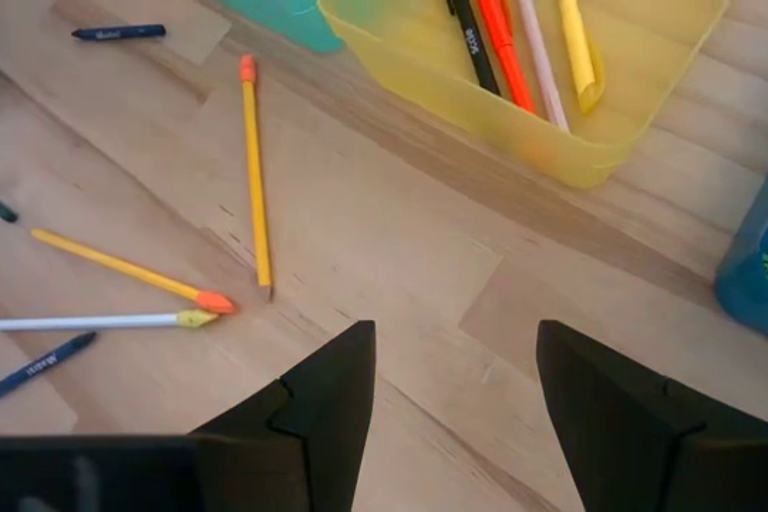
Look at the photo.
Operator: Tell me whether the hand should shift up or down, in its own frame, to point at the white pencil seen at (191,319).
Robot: Shift down.
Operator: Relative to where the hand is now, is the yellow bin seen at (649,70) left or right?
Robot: right
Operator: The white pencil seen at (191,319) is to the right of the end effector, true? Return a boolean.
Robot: false
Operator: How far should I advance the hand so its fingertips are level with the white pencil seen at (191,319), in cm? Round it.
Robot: 16 centimeters in the pointing direction.
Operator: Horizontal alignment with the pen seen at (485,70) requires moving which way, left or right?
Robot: Right, that's it.
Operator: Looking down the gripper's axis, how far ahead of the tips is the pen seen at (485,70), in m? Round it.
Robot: Still 0.21 meters.
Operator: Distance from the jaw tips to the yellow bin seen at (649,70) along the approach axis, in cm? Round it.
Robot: 19 centimeters forward.
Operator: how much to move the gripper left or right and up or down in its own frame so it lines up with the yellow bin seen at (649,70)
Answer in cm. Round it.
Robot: Move 12 centimeters right and 6 centimeters up.
